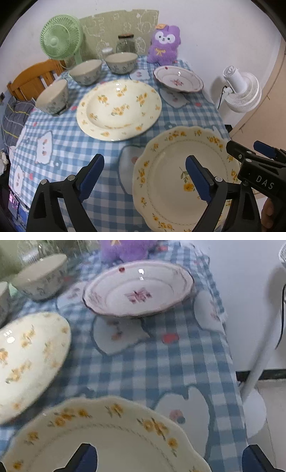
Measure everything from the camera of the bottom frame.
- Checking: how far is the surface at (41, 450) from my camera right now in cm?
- 19.6 centimetres.
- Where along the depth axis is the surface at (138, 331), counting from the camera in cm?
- 31.6 centimetres.
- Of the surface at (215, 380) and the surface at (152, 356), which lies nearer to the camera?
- The surface at (215, 380).
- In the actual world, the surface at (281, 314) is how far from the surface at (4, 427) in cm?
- 65.8 centimetres.
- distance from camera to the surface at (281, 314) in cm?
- 50.5 centimetres.
